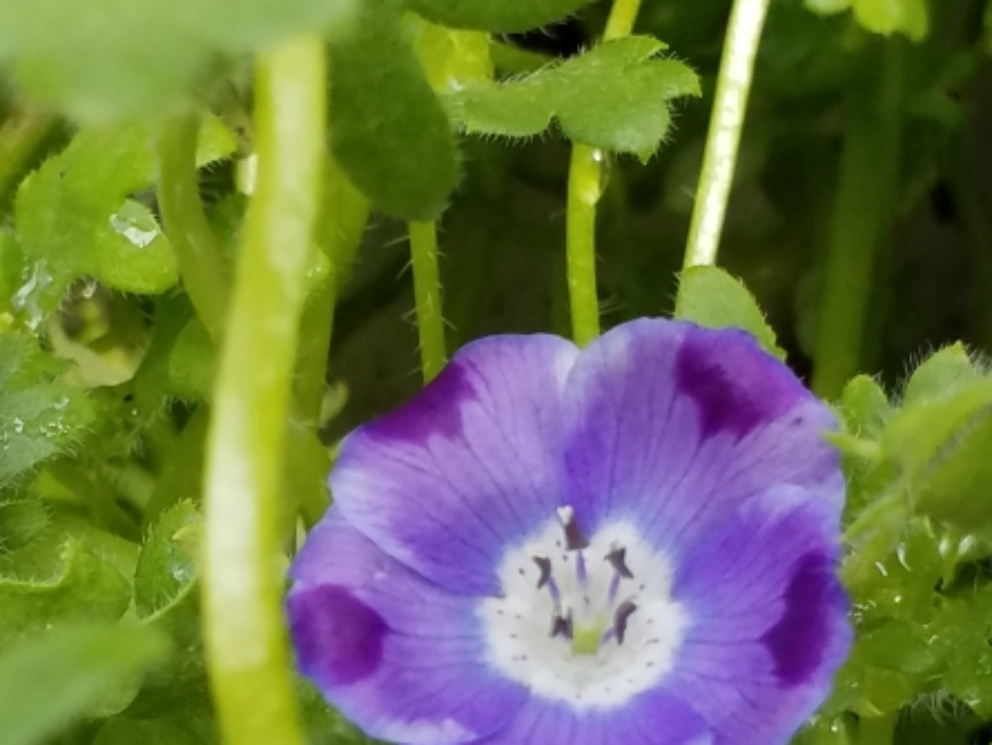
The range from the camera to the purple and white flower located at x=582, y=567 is 13.5cm.
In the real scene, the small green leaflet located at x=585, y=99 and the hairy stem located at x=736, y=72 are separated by 1.7cm, point to point.
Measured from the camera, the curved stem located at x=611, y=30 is 15.0cm away.
